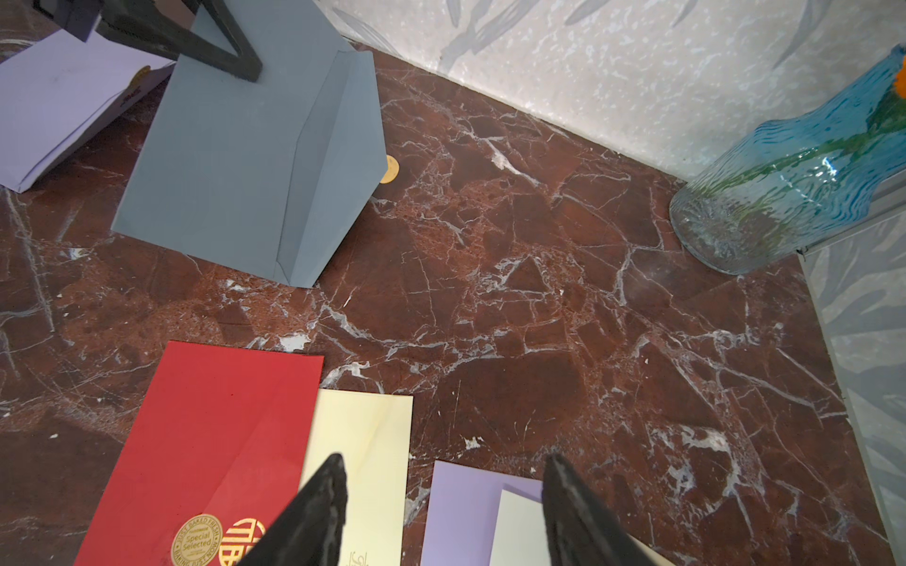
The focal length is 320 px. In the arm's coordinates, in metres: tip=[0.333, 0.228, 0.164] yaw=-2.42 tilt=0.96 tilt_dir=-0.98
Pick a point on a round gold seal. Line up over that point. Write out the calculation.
Round gold seal: at (196, 543)
Going straight down, the gripper lands at: (404, 466)
Offset right in the image ≈ -0.121 m
Offset up in the image ≈ -0.040 m
Image right, in the arm's axes = (cos(yaw), sin(yaw)) = (cos(-2.42), sin(-2.42)) = (-0.751, -0.661)
Image up, in the arm's axes = (-sin(yaw), cos(yaw)) = (0.661, -0.751)
Move = offset right · image right + offset up · image up = -0.121 · (-0.751, -0.661) + (-0.040) · (0.661, -0.751) = (0.064, 0.110) m
Goal = tip + move = (0.333, 0.228) + (0.064, 0.110) = (0.397, 0.338) m
Distance to move = √(0.064² + 0.110²) = 0.127 m
Already lined up (within 0.02 m)? 0.127 ≥ 0.02, so no
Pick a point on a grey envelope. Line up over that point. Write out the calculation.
Grey envelope: at (262, 163)
Going straight down, the gripper lands at: (404, 466)
Offset right in the image ≈ -0.122 m
Offset up in the image ≈ 0.184 m
Image right, in the arm's axes = (cos(yaw), sin(yaw)) = (cos(-2.42), sin(-2.42)) = (-0.751, -0.661)
Image up, in the arm's axes = (-sin(yaw), cos(yaw)) = (0.661, -0.751)
Move = offset right · image right + offset up · image up = -0.122 · (-0.751, -0.661) + 0.184 · (0.661, -0.751) = (0.213, -0.058) m
Goal = tip + move = (0.333, 0.228) + (0.213, -0.058) = (0.546, 0.170) m
Distance to move = √(0.213² + (-0.058)²) = 0.221 m
Already lined up (within 0.02 m)? 0.221 ≥ 0.02, so no
